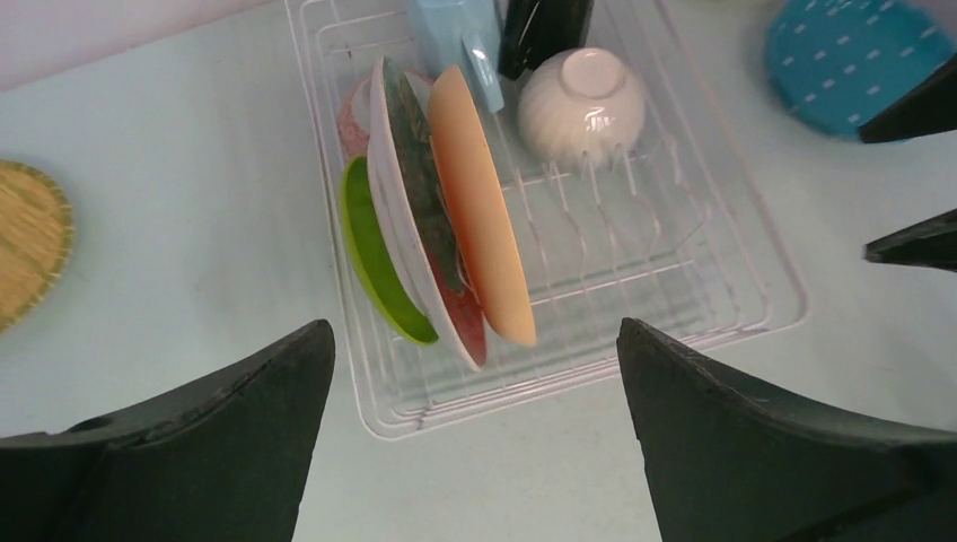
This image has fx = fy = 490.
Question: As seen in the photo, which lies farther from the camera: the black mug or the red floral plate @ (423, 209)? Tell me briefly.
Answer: The farther one is the black mug.

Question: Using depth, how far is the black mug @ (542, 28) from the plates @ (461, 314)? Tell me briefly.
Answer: 28.2 centimetres

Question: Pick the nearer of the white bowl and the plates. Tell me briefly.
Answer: It's the plates.

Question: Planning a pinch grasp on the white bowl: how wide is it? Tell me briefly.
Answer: 11.0 centimetres, roughly.

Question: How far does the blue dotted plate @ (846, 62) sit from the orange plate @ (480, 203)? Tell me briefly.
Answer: approx 50.7 centimetres

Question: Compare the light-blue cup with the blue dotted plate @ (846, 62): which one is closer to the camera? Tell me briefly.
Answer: The light-blue cup is in front.

